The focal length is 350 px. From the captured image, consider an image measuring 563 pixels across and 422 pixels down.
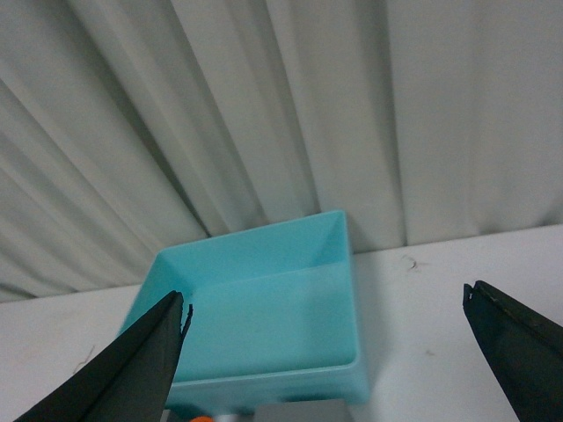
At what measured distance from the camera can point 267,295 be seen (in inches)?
21.93

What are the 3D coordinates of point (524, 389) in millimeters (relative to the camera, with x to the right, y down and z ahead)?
(55, 39, 79)

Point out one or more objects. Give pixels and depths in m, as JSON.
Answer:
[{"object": "box", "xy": [255, 307], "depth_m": 0.547}]

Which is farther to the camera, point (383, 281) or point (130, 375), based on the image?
point (383, 281)

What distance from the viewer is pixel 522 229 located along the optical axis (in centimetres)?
50.4

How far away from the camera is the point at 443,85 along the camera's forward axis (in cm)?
36.2

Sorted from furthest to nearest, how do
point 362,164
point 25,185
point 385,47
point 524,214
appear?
point 25,185
point 524,214
point 362,164
point 385,47

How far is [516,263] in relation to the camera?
465 millimetres

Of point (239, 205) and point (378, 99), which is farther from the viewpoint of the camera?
point (239, 205)

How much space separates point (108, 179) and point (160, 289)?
186 millimetres

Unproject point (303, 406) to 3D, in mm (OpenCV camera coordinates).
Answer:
(21, 185, 337)

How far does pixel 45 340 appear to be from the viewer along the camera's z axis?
2.158ft

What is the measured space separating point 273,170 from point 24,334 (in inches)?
24.75

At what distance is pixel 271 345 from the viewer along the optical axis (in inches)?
18.99

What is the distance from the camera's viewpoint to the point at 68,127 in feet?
1.453

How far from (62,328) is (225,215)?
42.9 centimetres

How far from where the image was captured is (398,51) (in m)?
0.344

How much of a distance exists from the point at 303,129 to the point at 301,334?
274 mm
